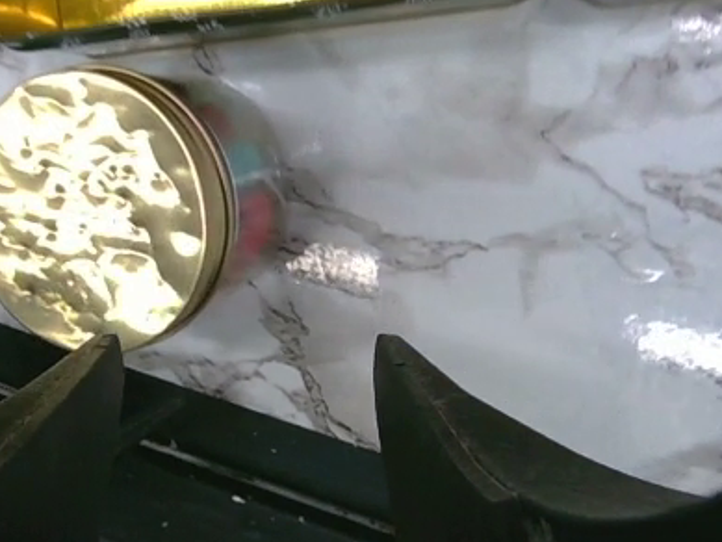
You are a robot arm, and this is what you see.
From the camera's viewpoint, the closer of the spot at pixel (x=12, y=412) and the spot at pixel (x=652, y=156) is the spot at pixel (x=12, y=412).
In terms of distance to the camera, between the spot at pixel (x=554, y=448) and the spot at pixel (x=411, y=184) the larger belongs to the spot at pixel (x=411, y=184).
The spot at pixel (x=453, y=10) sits 9.0 inches from the camera.
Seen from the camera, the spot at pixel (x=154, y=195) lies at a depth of 7.5 inches.
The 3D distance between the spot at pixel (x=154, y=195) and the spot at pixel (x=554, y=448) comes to 5.3 inches.
